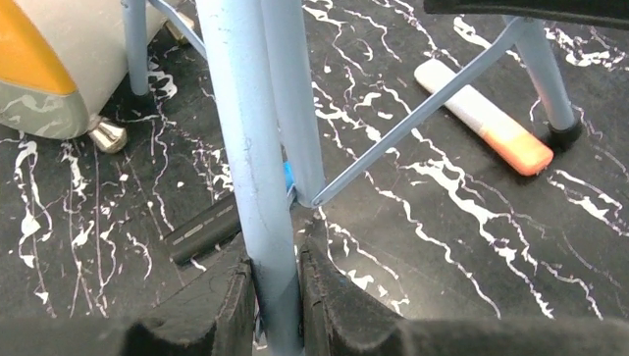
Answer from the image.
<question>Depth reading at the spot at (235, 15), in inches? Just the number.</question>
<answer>3.3</answer>
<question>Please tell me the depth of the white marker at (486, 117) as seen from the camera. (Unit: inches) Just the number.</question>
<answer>12.1</answer>
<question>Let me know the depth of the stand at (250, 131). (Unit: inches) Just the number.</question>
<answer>3.7</answer>
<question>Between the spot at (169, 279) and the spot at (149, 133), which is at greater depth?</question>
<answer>spot at (149, 133)</answer>
